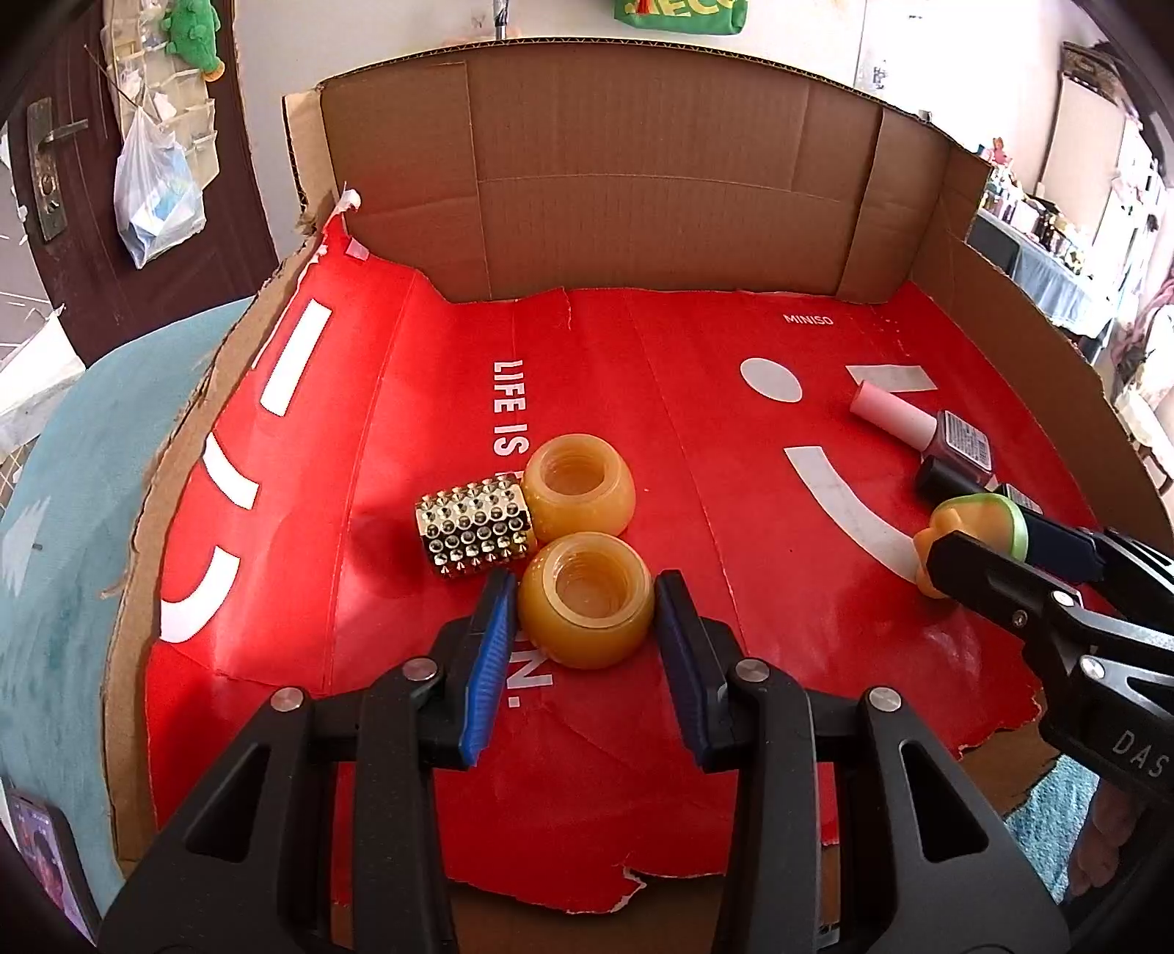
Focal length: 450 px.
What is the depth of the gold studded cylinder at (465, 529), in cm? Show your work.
Physical span ≈ 3.0 cm
Edge pixels: (421, 541), (529, 512)
Span in the image = √((529 - 421)² + (541 - 512)²) = 112 px
Depth = focal length × physical span / span in the image = 450 × 3.0 / 112 = 12.1 cm
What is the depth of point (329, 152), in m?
0.15
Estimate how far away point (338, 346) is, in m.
0.15
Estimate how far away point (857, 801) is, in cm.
5.0
